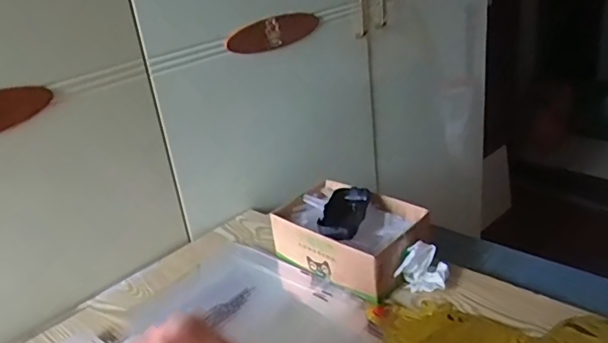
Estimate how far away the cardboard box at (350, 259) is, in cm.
69.7
